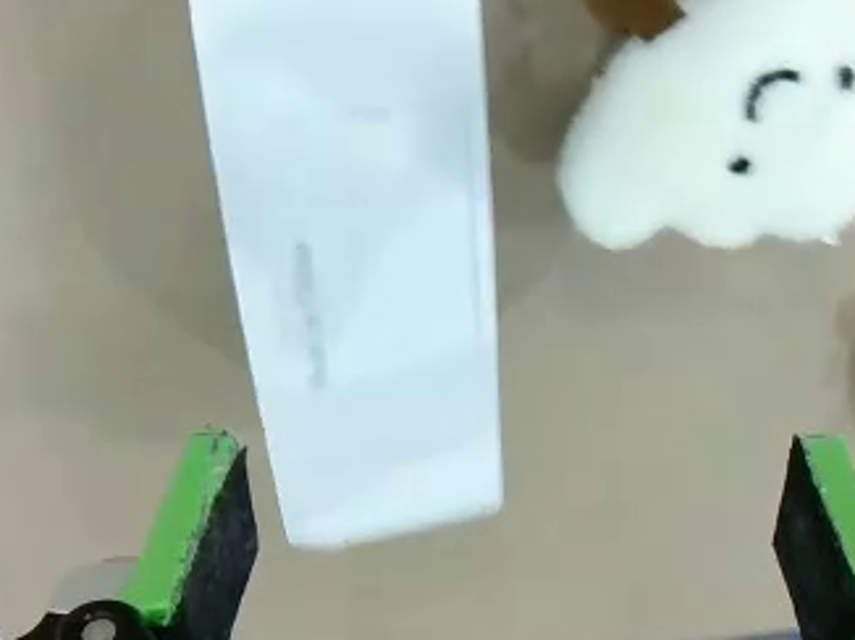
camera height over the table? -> ~0.222 metres
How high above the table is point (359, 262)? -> ~0.069 metres
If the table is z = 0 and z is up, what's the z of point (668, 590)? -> ~0.000 metres
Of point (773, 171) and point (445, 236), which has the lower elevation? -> point (773, 171)
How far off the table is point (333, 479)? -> ~0.068 metres
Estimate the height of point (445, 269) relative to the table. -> ~0.069 metres
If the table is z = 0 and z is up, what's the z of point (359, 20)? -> ~0.067 metres
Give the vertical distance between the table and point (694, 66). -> ~0.034 metres
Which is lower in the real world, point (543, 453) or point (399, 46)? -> point (543, 453)
